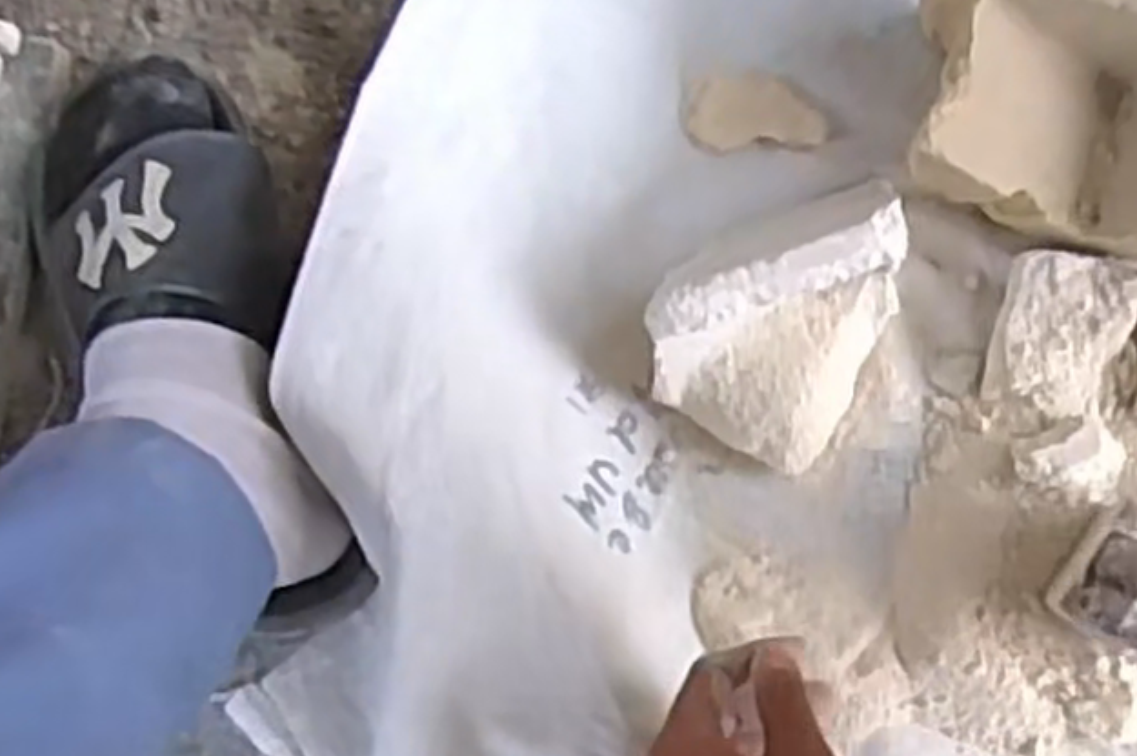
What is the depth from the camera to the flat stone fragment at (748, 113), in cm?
65.3
